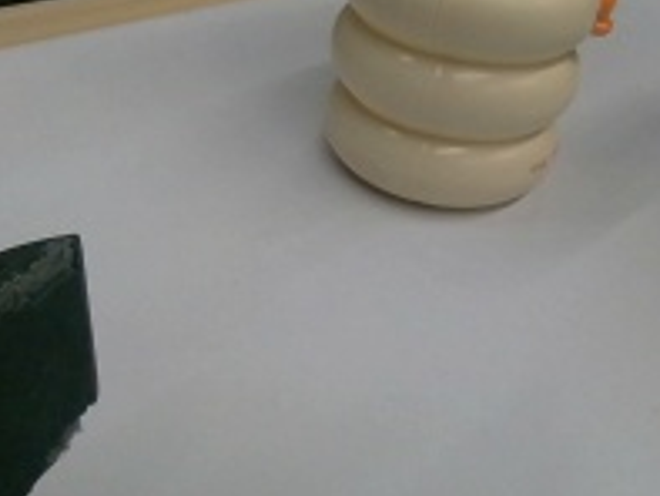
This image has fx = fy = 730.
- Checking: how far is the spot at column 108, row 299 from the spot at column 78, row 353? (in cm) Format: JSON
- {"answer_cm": 16.8}
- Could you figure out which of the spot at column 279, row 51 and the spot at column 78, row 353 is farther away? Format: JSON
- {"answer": "spot at column 279, row 51"}
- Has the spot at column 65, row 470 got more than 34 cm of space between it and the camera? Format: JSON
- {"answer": false}
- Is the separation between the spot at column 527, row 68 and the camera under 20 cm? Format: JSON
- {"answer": false}
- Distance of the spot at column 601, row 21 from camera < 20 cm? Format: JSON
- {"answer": false}
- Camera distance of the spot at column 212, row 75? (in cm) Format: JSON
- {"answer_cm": 36.9}
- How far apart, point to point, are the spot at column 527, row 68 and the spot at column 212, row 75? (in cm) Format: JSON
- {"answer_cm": 17.2}
